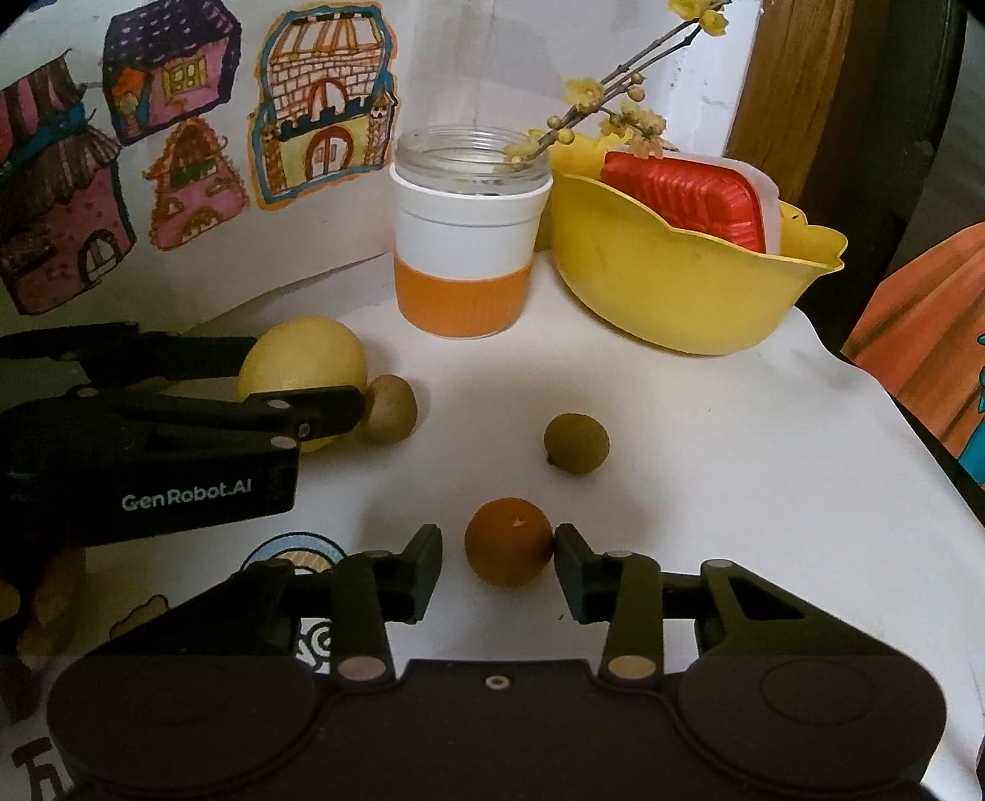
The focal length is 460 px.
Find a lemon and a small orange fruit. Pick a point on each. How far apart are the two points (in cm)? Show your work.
Lemon: at (309, 352), depth ≈ 16.8 cm
Small orange fruit: at (508, 538), depth ≈ 13.9 cm
Gap across the image ≈ 9.9 cm
Depth gap = 16.8 - 13.9 = 2.9 cm
Straight-line distance = √(gap across the image² + depth gap²) = √(9.9² + 2.9²) = 10.3 cm
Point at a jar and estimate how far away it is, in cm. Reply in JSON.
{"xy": [470, 209], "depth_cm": 19.5}
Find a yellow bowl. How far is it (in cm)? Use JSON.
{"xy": [682, 290], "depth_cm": 21.9}
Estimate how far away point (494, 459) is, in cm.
20.9
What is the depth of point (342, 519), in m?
0.18
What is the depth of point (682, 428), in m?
0.24
